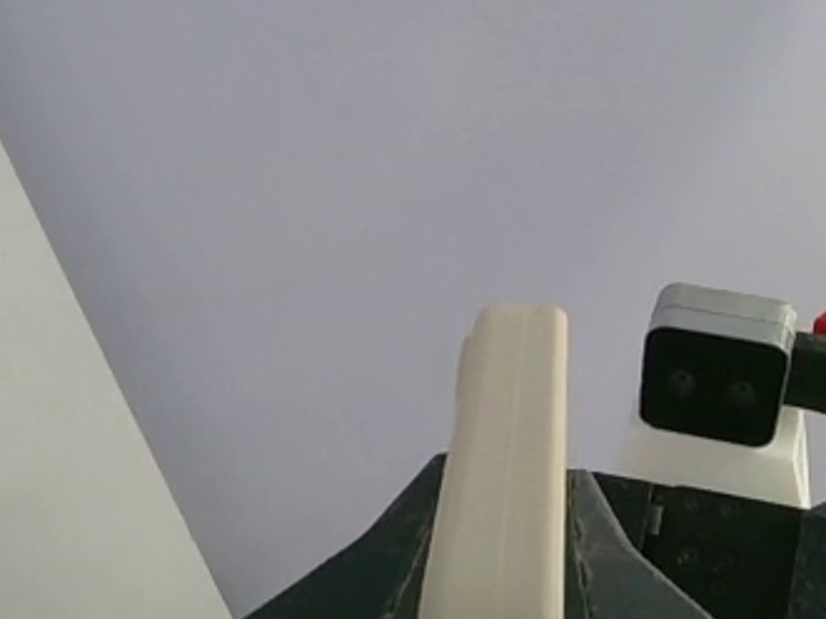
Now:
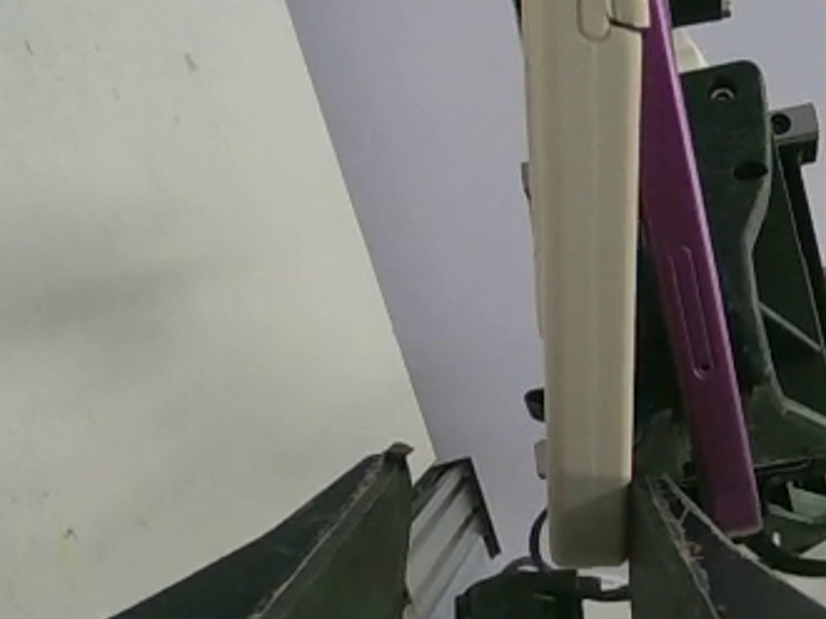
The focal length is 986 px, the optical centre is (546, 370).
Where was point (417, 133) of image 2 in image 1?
[194, 335]
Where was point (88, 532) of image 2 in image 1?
out of view
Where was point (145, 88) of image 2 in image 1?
out of view
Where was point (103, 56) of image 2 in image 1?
out of view
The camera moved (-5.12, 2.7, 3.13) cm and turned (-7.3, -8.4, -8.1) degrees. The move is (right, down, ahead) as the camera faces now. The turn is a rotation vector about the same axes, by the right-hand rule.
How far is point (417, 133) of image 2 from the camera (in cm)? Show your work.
In image 1: (194, 335)
Lens distortion: small
Without the rotation = (194, 335) rotated by (7.3, 8.4, 8.1) degrees = (362, 174)
Shift in x = 362 - 417 = -55 px
Pixels from centre = 362 - 546 = -184 px
Depth = (focal length × move right - pixels from centre × move ahead) / shift = (986 × (-5.12) - (-184) × 3.13) / (-55) = (-5048.32 - (-575.92)) / (-55) = -4472.4 / (-55) = 81.3 cm
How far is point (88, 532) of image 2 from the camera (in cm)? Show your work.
In image 1: out of view, so can't triangulate
Depth by eye ≈ 40.4 cm
